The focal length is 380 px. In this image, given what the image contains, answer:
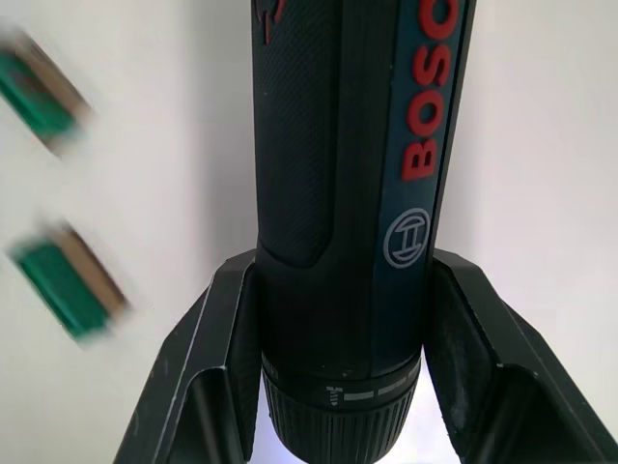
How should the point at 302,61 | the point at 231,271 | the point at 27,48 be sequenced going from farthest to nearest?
the point at 27,48
the point at 231,271
the point at 302,61

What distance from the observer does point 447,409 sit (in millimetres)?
76

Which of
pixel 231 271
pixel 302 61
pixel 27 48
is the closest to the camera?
pixel 302 61

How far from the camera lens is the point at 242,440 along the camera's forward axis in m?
0.070

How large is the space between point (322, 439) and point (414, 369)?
0.085ft

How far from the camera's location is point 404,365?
80 millimetres

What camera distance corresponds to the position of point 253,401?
0.080 m

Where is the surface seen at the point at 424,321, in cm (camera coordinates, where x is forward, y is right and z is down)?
(8.3, 2.6, 2.1)

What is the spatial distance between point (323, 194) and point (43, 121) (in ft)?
0.477

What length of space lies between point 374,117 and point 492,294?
0.039 meters

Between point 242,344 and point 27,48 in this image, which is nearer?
point 242,344

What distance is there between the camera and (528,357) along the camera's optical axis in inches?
2.34

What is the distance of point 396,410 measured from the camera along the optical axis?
0.084m

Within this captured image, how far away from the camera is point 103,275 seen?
0.530 feet

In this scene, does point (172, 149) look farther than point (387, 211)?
Yes

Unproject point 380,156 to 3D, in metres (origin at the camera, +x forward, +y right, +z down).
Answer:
(0.060, 0.012, -0.011)

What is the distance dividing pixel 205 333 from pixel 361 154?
40 mm

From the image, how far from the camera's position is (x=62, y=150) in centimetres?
16.9

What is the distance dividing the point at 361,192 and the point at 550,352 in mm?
40

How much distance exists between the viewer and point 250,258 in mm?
86

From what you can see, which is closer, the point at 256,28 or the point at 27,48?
the point at 256,28

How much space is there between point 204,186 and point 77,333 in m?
0.079

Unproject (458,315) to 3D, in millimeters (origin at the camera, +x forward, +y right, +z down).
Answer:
(70, 28, 16)
